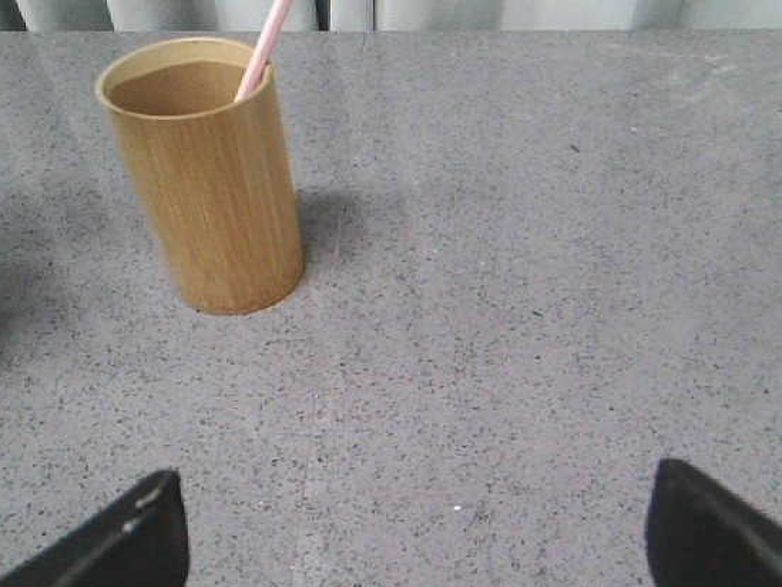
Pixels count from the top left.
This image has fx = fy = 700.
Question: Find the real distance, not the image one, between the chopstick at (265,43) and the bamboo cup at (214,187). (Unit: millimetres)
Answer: around 72 millimetres

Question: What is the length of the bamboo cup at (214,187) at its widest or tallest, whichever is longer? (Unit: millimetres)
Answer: around 145 millimetres

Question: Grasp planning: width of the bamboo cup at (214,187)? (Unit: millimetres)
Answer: around 77 millimetres

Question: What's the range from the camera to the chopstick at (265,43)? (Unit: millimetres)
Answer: around 336 millimetres

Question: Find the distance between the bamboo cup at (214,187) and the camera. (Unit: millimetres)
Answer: around 340 millimetres

